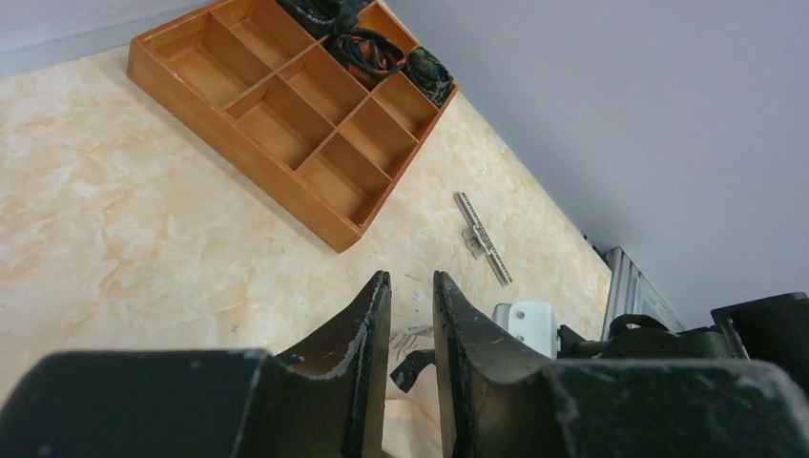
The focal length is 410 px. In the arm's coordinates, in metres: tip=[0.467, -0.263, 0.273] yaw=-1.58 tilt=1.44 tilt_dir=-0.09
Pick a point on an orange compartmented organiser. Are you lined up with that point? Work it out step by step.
Orange compartmented organiser: pixel (321, 137)
Spot straight below the gripper: (245, 391)
Offset right in the image ≈ 0.021 m
Offset up in the image ≈ 0.262 m
Image right, in the arm's axes = (cos(yaw), sin(yaw)) = (cos(-1.58), sin(-1.58)) = (-0.009, -1.000)
Image up, in the arm's axes = (-sin(yaw), cos(yaw)) = (1.000, -0.009)
Move = offset right × image right + offset up × image up = 0.021 × (-0.009, -1.000) + 0.262 × (1.000, -0.009) = (0.262, -0.023) m
Target = tip + move = (0.467, -0.263) + (0.262, -0.023) = (0.729, -0.286) m
Length of the move = √(0.262² + (-0.023)²) = 0.263 m
Lined up (within 0.02 m)? 0.263 ≥ 0.02, so no
